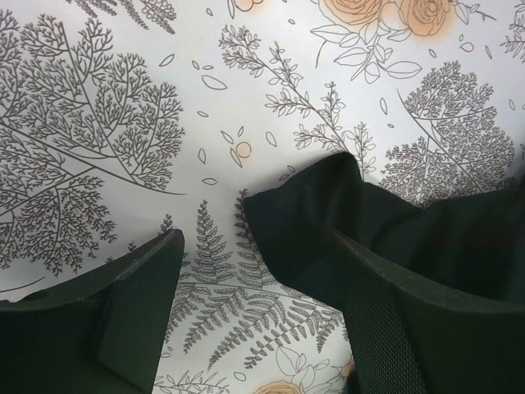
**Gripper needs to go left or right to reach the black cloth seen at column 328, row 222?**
right

